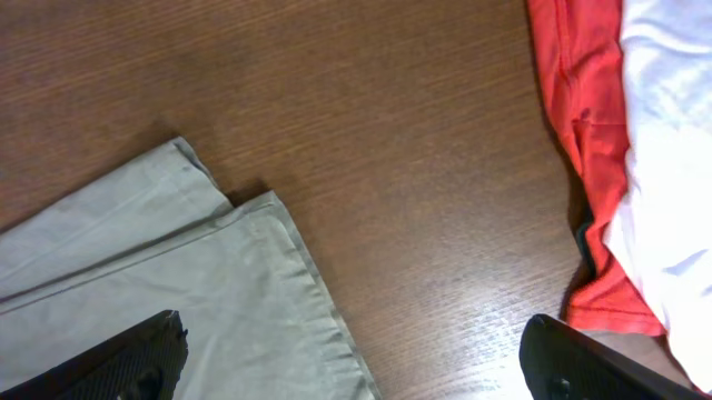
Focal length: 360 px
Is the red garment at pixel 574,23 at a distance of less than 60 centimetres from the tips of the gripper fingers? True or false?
true
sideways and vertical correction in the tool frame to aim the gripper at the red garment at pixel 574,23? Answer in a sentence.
Shift 14 centimetres right and 8 centimetres up.
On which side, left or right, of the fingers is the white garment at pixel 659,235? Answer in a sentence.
Pretty sure it's right.
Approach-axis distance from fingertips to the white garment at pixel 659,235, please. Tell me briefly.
Close to 13 centimetres.
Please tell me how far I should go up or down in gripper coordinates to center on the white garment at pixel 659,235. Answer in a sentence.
Move 4 centimetres down.
